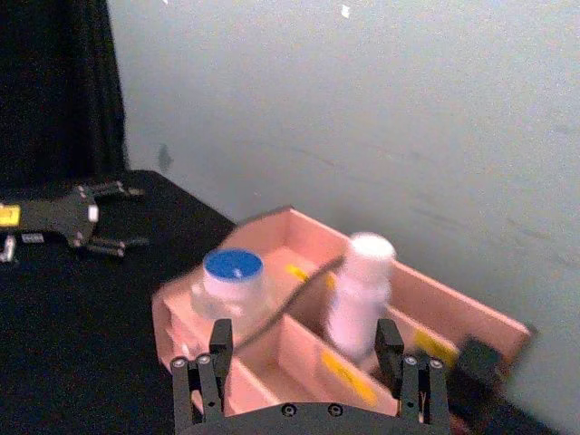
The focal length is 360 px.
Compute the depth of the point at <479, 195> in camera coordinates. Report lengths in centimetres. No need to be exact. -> 36 cm
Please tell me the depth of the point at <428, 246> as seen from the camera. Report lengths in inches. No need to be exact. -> 16 in
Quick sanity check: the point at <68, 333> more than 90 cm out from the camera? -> Nope
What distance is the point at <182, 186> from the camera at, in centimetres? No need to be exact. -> 82 cm
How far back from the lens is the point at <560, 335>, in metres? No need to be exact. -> 0.34 m
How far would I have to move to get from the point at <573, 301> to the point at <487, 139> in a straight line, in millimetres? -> 169 mm
